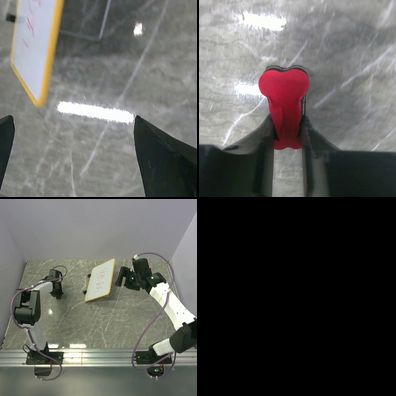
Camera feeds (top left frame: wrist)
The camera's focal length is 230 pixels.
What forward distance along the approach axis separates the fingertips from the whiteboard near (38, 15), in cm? Close to 15.0 cm.
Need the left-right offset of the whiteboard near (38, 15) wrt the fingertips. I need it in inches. 1.7 in left, approximately.
